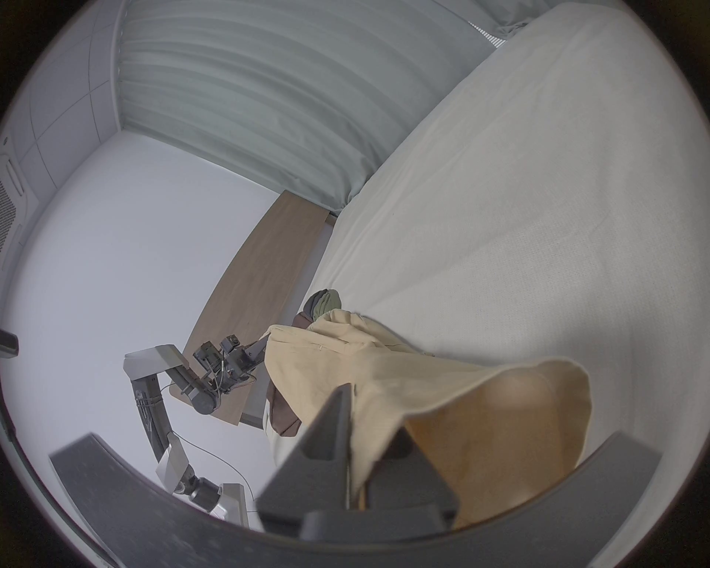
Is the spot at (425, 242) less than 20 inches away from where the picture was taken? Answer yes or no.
Yes.
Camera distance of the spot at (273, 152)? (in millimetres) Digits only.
1080
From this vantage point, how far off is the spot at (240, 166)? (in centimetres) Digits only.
115.7
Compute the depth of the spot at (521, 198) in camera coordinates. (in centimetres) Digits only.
16.2
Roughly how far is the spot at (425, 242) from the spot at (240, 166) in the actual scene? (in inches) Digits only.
59.6
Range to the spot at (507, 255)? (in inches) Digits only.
6.3
